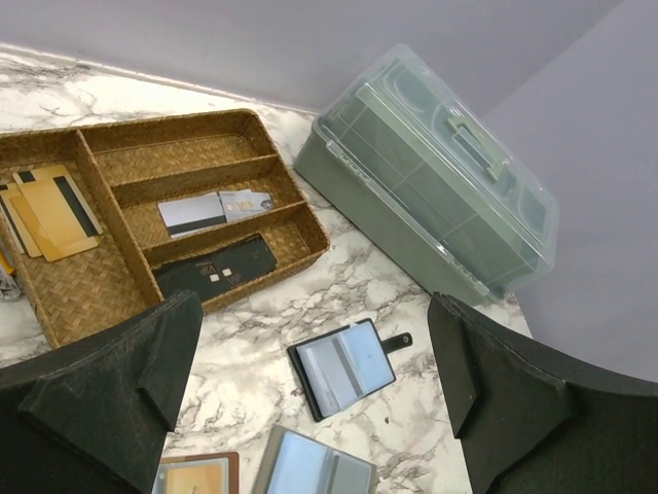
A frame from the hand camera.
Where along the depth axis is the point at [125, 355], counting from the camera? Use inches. roughly 3.8 in
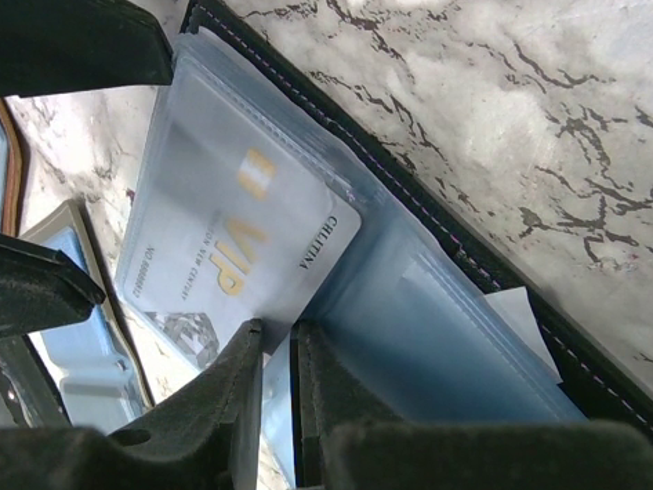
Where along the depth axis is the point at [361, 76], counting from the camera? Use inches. roughly 4.8 in
